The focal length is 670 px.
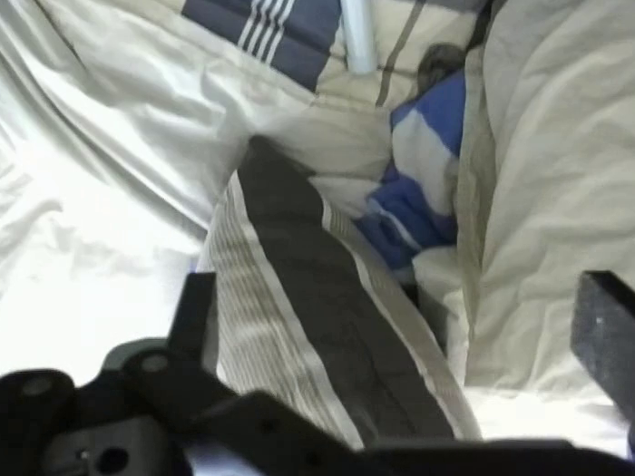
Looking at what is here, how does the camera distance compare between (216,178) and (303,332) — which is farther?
(216,178)

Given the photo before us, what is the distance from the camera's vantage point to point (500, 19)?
2.217 feet

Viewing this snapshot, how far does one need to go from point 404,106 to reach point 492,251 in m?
0.221

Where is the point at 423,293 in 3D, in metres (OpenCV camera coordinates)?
(0.109, 0.057, 0.704)

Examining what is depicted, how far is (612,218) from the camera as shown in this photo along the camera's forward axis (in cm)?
55.7

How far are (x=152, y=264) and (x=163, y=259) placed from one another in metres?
0.014

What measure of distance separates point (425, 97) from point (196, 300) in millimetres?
633

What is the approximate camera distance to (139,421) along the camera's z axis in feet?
0.360

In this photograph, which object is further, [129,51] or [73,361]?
[73,361]

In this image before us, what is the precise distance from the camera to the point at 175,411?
0.331 ft

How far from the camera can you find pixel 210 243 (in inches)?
25.63

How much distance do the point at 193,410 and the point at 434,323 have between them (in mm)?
617

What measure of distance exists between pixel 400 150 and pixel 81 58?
0.353 meters

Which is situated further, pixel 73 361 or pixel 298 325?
pixel 73 361

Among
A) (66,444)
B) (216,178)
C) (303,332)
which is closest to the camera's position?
(66,444)

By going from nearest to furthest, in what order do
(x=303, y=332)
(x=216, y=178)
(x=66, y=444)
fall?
(x=66, y=444) → (x=303, y=332) → (x=216, y=178)

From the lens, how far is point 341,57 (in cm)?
70.8

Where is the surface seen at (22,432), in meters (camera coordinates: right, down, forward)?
(-0.042, 0.028, 0.094)

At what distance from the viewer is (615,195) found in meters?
0.559

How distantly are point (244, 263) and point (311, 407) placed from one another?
15.7cm

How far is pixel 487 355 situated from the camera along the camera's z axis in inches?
22.68

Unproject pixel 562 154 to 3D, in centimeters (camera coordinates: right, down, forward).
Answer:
(20.8, -7.2, 58.1)

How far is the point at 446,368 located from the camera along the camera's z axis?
576 mm
